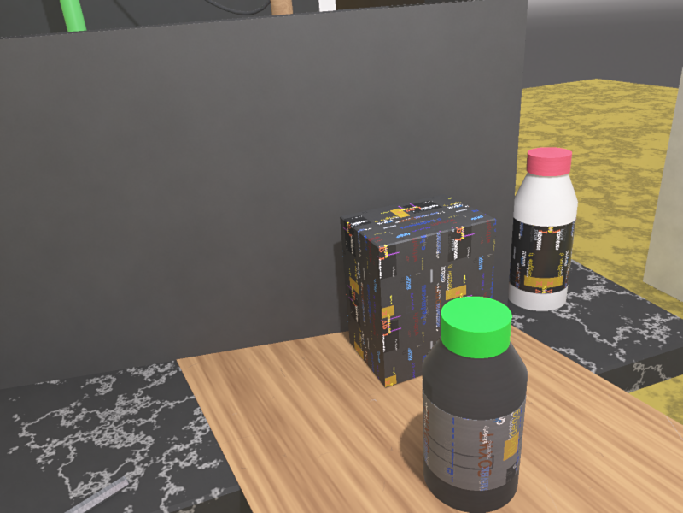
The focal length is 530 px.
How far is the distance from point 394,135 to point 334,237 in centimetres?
8.0

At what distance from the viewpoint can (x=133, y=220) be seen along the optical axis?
0.340 metres

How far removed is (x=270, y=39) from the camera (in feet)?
1.026

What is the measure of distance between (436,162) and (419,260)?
8.4cm

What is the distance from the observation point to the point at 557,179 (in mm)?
376

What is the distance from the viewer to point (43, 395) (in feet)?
1.185

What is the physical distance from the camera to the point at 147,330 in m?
0.373

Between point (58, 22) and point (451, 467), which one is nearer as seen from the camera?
point (451, 467)

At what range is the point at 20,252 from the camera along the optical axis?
33.6 centimetres

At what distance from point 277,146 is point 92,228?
128mm

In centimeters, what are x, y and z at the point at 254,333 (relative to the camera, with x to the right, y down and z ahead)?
(-6.3, 5.6, 39.0)

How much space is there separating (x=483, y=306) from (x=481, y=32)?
189mm

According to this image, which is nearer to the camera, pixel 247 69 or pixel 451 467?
pixel 451 467

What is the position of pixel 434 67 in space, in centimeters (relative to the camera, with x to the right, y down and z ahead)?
(5.8, -11.9, 33.6)

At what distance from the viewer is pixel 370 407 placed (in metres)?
0.326

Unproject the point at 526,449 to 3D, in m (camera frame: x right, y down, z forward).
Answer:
(0.099, 0.103, 0.287)

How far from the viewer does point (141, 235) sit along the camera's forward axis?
0.345 meters

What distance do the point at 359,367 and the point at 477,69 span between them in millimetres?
210

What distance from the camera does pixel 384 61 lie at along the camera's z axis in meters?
0.330

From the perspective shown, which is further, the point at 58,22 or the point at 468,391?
the point at 58,22

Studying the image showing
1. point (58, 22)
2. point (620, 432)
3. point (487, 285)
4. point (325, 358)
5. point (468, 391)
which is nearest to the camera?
point (468, 391)

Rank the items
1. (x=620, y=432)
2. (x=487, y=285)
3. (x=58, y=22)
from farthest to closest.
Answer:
(x=58, y=22) > (x=487, y=285) > (x=620, y=432)

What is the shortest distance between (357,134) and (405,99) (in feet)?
0.123
